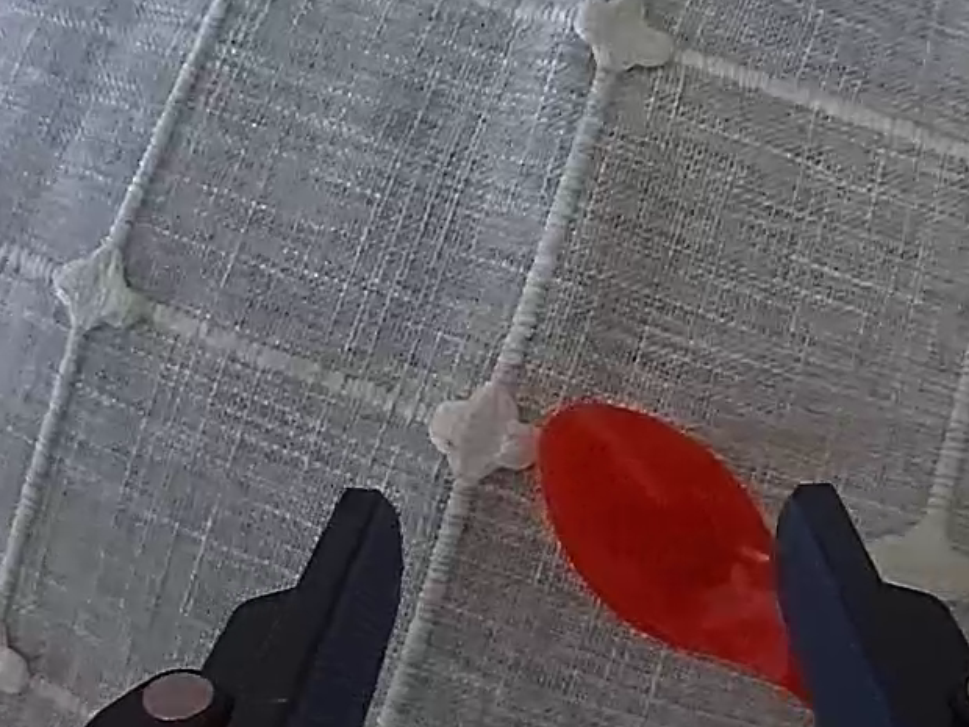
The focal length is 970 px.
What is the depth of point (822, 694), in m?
0.089
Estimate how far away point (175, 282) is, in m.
0.151
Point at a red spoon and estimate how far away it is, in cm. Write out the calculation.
Location: (661, 530)
Edges: (609, 610), (753, 499)
Apparent size = √((753 − 609)² + (610 − 499)²) = 182 px
Actual size ≈ 2.7 cm
Distance from the camera = focal length × actual size ÷ apparent size = 970 × 2.7 ÷ 182 = 14.4 cm
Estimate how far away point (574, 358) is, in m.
0.148
